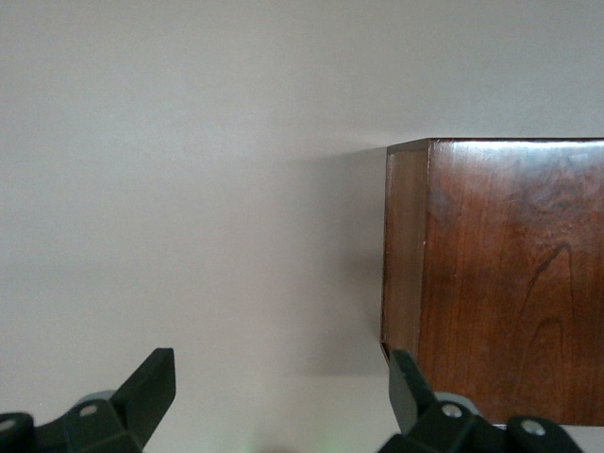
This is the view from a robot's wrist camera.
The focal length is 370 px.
Fingertips to the box at x=510, y=274: how far? (Unit: centimetres) Round it. Return JSON.
Answer:
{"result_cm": 35}
